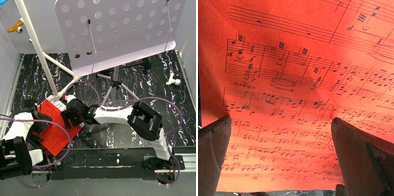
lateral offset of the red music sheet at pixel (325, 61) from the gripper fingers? Estimate: 30 millimeters to the right.
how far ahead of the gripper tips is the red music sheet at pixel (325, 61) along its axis Roughly 10 millimeters ahead of the tips.
